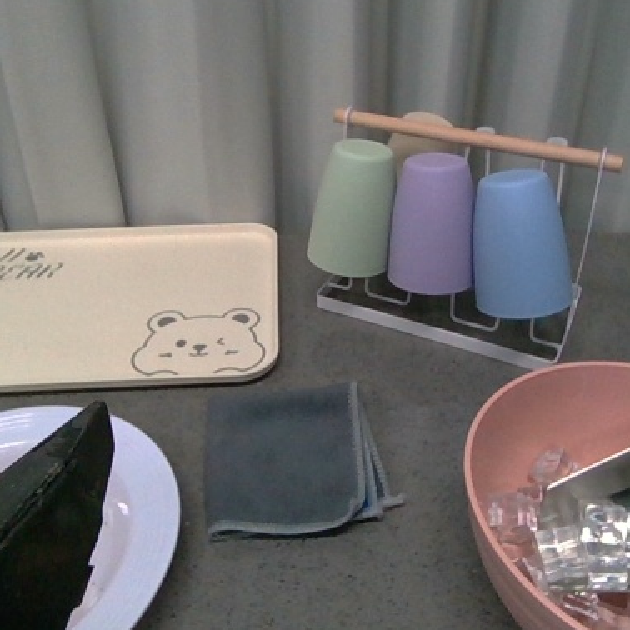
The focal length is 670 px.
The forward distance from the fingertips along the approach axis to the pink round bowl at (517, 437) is 0.230 m.
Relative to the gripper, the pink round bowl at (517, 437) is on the right.
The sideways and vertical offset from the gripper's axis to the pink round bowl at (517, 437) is 0.116 m right and 0.228 m down.
